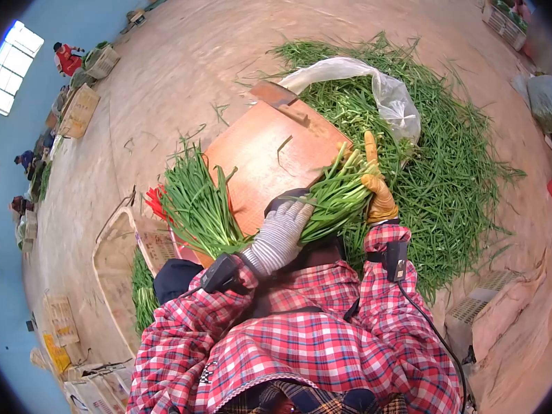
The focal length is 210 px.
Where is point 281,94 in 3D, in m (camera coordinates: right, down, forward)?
(0.015, -0.386, 0.654)

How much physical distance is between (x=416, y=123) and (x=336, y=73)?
13.70 inches

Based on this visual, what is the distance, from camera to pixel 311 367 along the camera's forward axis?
0.180 m

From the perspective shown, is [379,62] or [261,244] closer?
[261,244]

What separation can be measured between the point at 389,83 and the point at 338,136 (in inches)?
13.66

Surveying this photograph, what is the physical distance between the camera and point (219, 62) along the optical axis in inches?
44.31

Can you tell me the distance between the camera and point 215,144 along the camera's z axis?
69.4 cm

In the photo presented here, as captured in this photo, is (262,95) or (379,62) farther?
(379,62)

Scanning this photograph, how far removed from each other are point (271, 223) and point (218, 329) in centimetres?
21.8

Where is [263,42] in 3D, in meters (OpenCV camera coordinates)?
(-0.088, -1.084, 1.089)

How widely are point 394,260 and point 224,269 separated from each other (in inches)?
10.85

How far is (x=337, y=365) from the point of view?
175mm

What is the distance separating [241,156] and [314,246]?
39.0 cm

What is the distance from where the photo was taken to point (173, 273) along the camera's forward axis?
518 mm

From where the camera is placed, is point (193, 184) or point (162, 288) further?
point (193, 184)

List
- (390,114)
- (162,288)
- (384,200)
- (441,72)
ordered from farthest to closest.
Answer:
(441,72)
(390,114)
(162,288)
(384,200)

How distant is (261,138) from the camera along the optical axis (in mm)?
655

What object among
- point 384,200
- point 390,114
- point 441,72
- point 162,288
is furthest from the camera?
point 441,72

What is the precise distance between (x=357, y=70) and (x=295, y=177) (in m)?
0.486

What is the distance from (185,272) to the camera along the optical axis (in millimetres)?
531

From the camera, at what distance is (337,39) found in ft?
3.214

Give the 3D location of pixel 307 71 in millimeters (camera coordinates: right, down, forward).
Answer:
(111, -494, 655)

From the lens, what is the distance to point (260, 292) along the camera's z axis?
41.3cm
